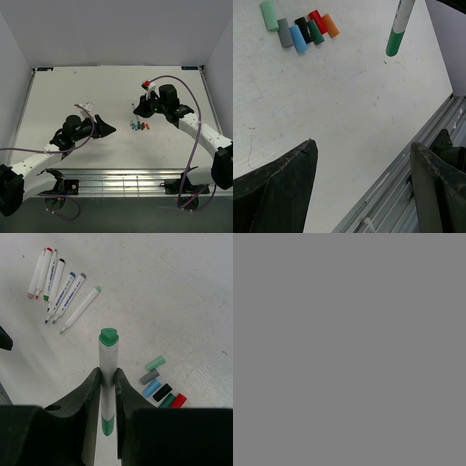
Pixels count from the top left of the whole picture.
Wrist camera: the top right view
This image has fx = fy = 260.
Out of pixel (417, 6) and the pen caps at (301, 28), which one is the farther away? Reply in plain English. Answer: Probably pixel (417, 6).
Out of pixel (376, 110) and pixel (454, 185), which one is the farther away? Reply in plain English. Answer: Probably pixel (376, 110).
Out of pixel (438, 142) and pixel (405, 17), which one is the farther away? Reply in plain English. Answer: Probably pixel (438, 142).
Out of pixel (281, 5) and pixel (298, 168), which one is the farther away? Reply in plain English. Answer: Probably pixel (281, 5).
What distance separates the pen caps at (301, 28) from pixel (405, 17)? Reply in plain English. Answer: About 15.0 cm, straight-line.
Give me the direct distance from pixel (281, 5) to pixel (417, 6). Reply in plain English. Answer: My estimate is 39.0 cm.
